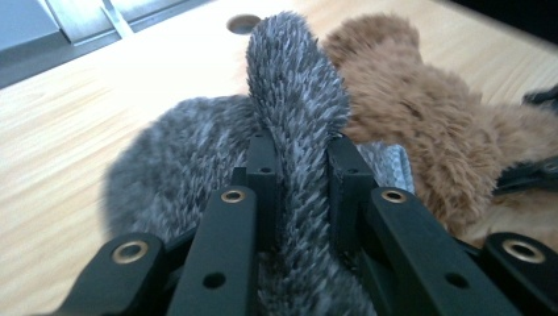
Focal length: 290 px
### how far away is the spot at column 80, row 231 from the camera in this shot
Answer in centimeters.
I'd say 23.8 cm.

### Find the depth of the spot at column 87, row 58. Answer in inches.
It's roughly 14.4 in from the lens.

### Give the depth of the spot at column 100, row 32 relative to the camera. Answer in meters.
It's about 1.465 m away.

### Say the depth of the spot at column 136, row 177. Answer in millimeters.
Close to 129 mm.

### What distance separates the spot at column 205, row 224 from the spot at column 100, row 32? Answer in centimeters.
About 179.6 cm.

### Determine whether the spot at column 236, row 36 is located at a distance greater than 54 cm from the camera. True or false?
false

